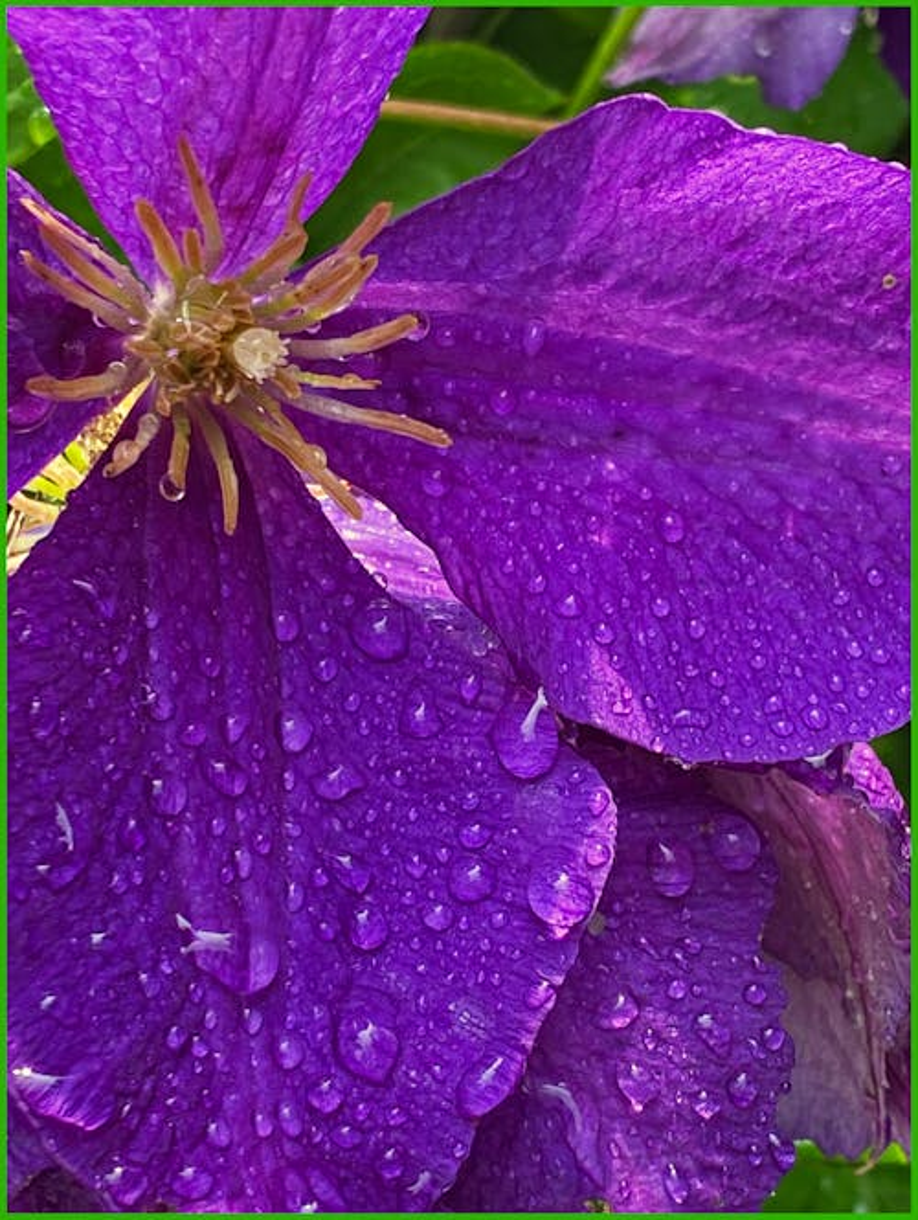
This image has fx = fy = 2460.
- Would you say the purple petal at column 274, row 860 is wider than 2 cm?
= Yep.
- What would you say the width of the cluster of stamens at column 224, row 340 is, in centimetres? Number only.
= 2.6
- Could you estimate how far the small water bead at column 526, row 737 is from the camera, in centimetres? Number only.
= 14.5
